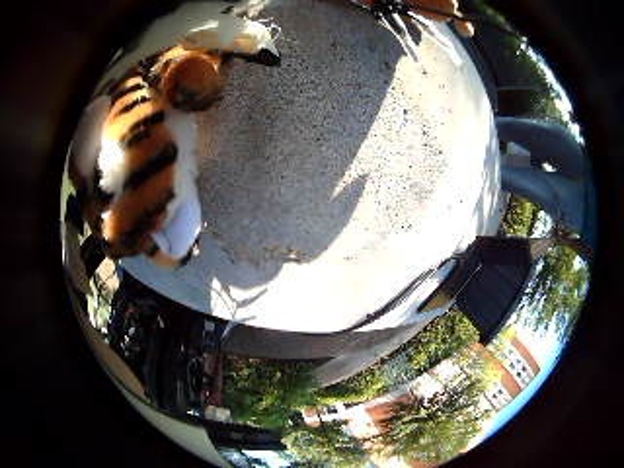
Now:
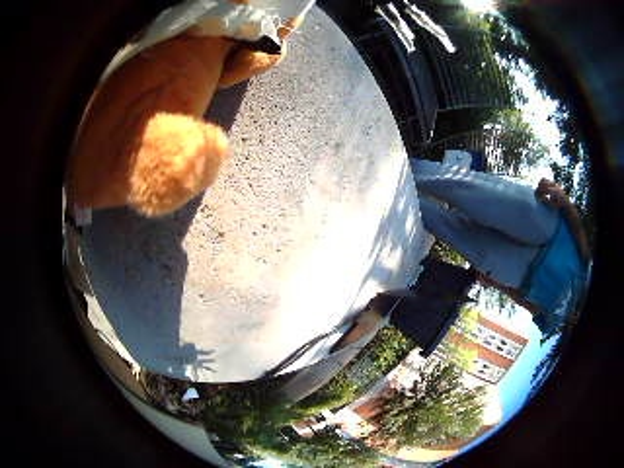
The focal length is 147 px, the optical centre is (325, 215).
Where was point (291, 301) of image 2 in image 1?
[448, 178]
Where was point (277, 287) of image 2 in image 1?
[446, 149]
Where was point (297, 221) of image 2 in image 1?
[456, 98]
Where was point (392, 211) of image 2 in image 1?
[490, 145]
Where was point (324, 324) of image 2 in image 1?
[444, 248]
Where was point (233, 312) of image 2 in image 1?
[416, 156]
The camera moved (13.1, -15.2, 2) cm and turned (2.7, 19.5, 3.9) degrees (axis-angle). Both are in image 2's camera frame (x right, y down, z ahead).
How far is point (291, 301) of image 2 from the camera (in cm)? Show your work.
In image 1: (448, 178)
Lens distortion: too large to triangulate
Depth by eye ≈ 16.5 cm
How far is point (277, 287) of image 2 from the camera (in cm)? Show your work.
In image 1: (446, 149)
Lens distortion: too large to triangulate
Depth by eye ≈ 14.5 cm
